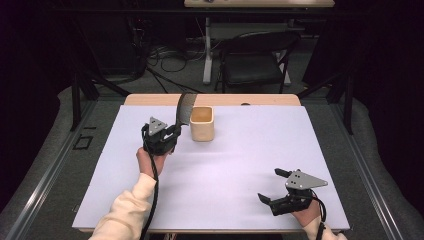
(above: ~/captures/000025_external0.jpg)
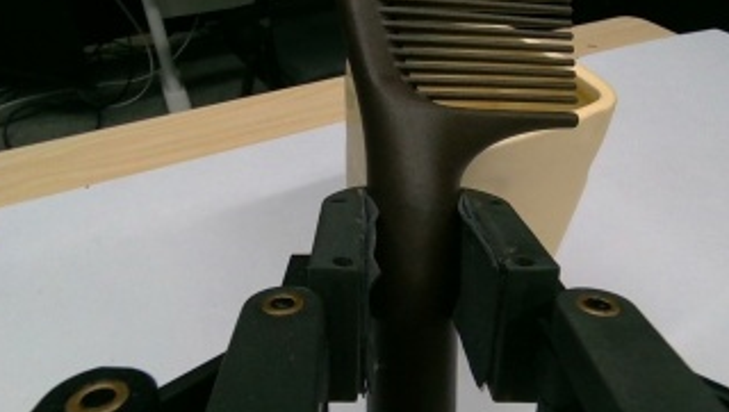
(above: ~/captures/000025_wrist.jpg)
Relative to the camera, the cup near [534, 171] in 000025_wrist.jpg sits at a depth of 170 mm.
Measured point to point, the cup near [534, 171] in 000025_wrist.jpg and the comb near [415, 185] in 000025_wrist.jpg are 87 mm apart.
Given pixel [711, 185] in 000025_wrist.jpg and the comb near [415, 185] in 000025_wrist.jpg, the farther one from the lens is pixel [711, 185] in 000025_wrist.jpg.
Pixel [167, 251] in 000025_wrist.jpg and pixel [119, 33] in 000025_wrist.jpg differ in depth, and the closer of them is pixel [167, 251] in 000025_wrist.jpg.
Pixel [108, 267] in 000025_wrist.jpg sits 260 mm from the camera.
